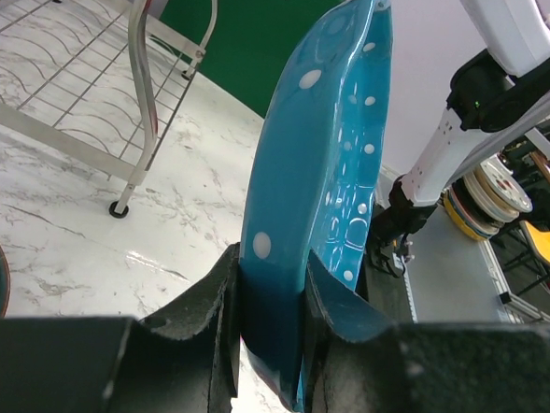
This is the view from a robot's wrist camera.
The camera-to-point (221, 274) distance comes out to 10.3 cm.
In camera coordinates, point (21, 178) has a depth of 43.0 cm.
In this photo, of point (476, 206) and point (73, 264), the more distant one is point (476, 206).
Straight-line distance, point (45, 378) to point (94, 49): 73.0 cm.
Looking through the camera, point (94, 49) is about 63.2 cm away.
